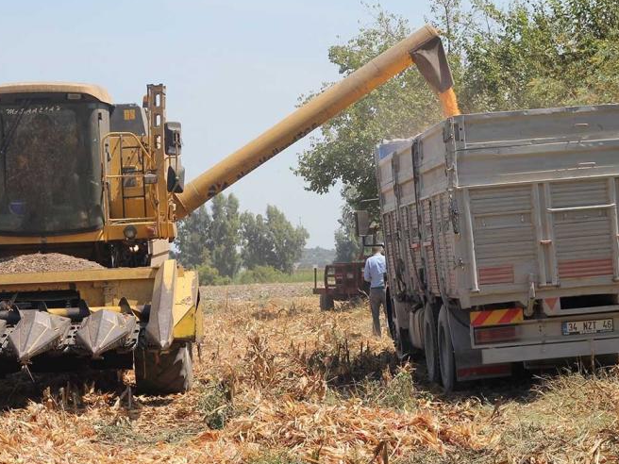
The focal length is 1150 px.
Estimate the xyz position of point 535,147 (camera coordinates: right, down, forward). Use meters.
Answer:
(2.15, -0.80, 10.95)

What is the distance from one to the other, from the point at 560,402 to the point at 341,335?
309 inches

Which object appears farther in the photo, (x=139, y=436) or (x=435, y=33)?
(x=435, y=33)

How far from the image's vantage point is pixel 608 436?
7.82 metres

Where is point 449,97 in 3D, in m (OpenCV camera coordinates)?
(1.91, -1.83, 15.67)

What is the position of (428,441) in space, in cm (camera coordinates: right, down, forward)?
(84, 149, 816)

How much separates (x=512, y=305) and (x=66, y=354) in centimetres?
430

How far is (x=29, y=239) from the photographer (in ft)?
40.4

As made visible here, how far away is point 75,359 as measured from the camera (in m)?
11.4

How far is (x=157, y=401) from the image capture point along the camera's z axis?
1165 cm

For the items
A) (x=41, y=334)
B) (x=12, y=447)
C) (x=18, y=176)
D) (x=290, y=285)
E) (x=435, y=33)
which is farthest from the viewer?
(x=290, y=285)

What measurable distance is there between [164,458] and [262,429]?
84cm

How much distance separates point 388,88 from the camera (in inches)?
1259

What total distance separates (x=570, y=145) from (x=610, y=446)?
4.08 metres

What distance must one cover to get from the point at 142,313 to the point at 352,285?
1753 cm

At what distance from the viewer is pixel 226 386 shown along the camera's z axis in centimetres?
1105

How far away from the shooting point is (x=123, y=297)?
1125 cm

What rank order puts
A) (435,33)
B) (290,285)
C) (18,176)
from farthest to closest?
(290,285) > (435,33) > (18,176)

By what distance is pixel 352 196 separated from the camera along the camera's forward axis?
34713 millimetres

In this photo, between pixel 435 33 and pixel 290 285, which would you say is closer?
pixel 435 33

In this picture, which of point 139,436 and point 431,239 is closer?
point 139,436

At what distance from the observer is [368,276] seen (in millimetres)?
18556

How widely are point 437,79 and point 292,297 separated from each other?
24292 millimetres
